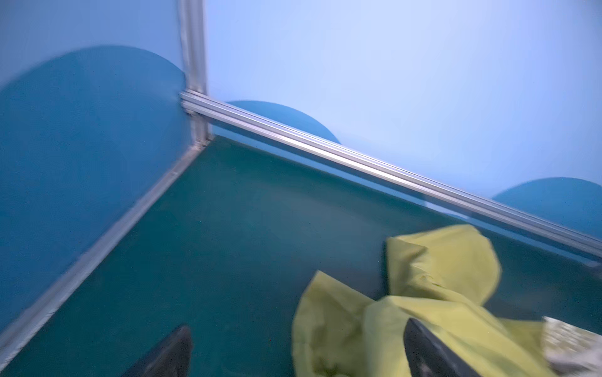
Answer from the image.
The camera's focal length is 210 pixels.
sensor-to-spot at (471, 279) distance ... 0.366 metres
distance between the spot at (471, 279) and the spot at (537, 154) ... 0.304 metres
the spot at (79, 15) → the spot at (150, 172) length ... 0.221 metres
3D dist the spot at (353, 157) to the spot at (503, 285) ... 0.424 metres
